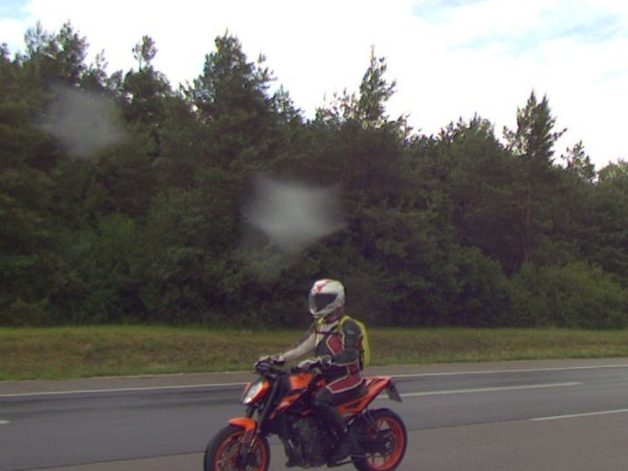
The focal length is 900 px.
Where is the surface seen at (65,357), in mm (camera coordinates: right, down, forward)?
(-6564, 3151, 24433)

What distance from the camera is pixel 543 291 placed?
139 ft

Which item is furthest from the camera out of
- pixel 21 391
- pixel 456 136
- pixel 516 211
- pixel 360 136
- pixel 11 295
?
pixel 456 136

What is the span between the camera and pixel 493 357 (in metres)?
27.9

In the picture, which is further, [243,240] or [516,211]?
[516,211]

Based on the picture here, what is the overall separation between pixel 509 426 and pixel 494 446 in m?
1.81

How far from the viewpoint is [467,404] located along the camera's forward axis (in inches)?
557

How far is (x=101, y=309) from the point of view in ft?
103

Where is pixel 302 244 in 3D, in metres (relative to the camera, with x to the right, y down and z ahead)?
(-0.38, 0.35, 34.38)

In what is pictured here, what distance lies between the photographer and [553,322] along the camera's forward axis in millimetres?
41736

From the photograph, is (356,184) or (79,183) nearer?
(79,183)

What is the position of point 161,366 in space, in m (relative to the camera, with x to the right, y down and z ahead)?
(-3.60, 3.03, 21.66)

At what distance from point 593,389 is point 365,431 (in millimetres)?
10220

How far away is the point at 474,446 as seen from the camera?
9586 mm

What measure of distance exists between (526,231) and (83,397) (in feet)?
113

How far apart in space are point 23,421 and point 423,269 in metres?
25.8

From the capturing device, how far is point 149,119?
46.3m

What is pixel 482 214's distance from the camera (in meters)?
46.6

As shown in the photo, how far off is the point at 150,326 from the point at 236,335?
2906 mm

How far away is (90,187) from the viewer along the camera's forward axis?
36.2 metres

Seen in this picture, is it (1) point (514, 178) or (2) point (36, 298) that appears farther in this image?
(1) point (514, 178)

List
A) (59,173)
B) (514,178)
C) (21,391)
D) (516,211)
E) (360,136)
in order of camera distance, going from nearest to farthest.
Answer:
1. (21,391)
2. (59,173)
3. (360,136)
4. (516,211)
5. (514,178)

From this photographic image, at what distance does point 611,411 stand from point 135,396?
7820mm
